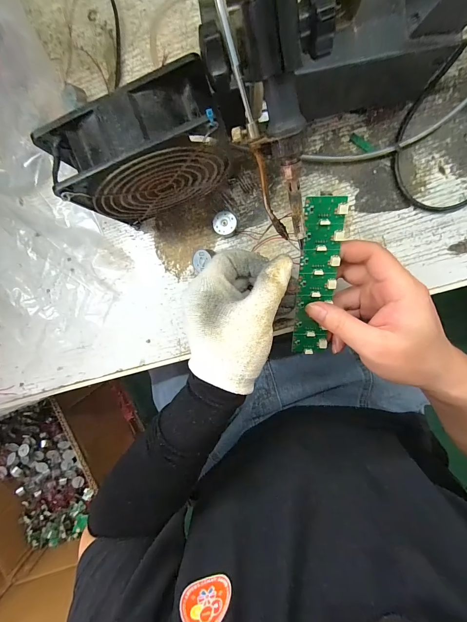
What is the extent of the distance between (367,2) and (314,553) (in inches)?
16.05

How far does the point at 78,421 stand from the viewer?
0.536 meters

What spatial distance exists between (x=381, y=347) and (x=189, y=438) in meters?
0.170

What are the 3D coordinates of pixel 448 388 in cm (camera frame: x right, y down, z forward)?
(17.1, 6.2, 23.1)

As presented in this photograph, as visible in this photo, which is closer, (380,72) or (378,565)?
(378,565)

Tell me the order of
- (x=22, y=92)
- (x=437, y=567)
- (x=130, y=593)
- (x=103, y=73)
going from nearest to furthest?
1. (x=437, y=567)
2. (x=130, y=593)
3. (x=22, y=92)
4. (x=103, y=73)

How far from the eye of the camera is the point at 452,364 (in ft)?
0.742

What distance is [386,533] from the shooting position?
232 mm

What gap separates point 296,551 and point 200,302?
0.209 m

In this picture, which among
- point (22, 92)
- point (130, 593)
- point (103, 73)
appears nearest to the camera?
point (130, 593)

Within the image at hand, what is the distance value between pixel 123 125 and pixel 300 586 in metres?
0.333

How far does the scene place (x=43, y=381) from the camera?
331mm

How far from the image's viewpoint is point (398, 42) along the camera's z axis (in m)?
0.205

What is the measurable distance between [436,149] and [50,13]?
400 mm

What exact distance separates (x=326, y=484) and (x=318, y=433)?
3.21 inches

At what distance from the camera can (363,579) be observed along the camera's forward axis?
0.685 ft

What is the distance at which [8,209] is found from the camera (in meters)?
0.301

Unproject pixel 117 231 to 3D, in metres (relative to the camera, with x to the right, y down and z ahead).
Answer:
(-0.122, -0.084, 0.307)

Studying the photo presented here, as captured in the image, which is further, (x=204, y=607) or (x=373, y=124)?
(x=373, y=124)

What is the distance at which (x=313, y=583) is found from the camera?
209 millimetres

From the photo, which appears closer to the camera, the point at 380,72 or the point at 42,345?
the point at 380,72

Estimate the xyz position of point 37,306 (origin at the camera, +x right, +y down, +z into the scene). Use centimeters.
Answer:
(-21.5, -0.5, 31.9)

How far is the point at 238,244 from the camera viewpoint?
11.85 inches
